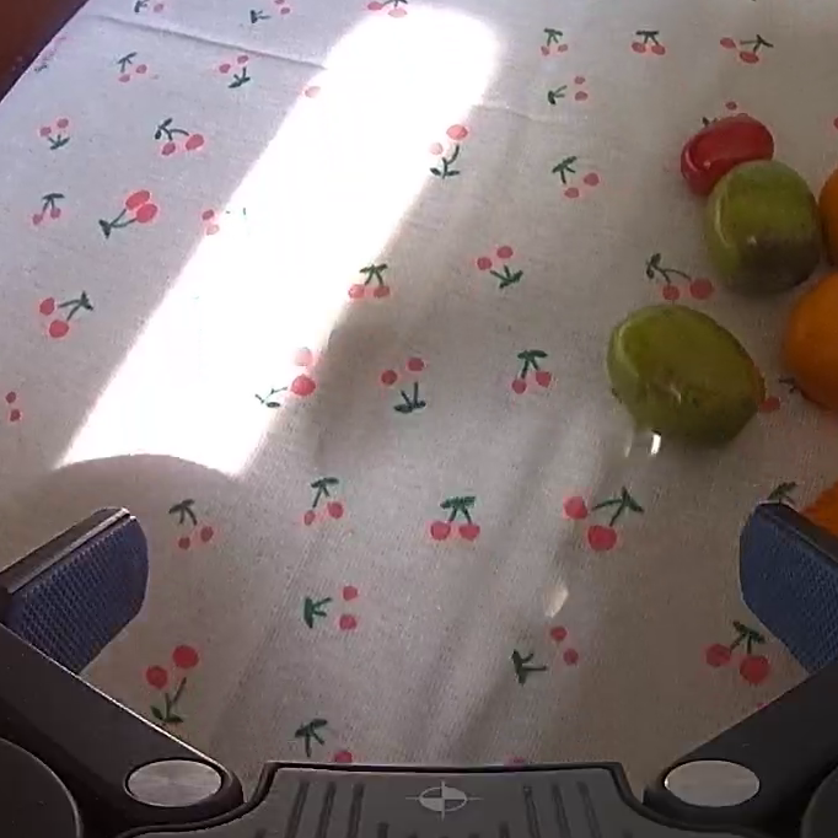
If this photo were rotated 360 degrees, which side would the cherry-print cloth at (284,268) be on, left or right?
Left.
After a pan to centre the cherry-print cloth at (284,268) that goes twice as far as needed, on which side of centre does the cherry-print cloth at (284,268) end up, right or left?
Right.
